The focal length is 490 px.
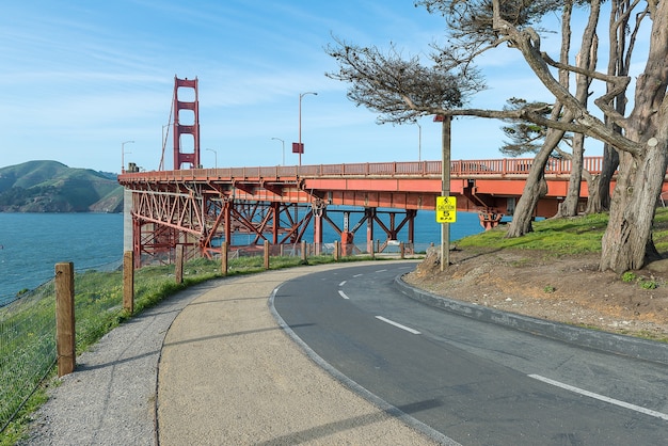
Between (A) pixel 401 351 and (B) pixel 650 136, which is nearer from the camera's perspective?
(A) pixel 401 351

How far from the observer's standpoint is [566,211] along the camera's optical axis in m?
22.5

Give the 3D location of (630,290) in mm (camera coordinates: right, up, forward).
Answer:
(5407, -1237, 8992)

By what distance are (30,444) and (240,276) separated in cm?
1441

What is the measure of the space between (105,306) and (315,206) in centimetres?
2406

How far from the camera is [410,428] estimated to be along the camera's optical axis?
4.63 metres

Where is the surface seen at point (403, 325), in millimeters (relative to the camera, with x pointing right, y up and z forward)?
(1315, -1937, 9266)

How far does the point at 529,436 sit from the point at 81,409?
452 cm

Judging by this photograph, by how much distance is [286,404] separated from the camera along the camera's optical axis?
523 centimetres

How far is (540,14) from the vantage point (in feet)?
55.4

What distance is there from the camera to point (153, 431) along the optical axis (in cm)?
464

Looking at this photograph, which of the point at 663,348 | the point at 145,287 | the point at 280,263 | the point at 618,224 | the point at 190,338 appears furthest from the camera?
the point at 280,263

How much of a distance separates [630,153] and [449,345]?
5.80 m

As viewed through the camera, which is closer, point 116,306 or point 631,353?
point 631,353

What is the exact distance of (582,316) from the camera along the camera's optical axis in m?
8.63

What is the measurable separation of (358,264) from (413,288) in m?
13.2

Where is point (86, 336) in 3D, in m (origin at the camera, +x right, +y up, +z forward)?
(-4.20, -1.93, 8.37)

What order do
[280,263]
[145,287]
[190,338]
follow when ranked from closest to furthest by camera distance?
1. [190,338]
2. [145,287]
3. [280,263]

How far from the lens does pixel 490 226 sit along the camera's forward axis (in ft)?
89.1

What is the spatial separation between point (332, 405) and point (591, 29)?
2166 centimetres

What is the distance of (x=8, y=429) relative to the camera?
4.82m

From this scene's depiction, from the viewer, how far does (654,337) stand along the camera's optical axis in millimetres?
7211

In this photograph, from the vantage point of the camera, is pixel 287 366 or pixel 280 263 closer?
pixel 287 366
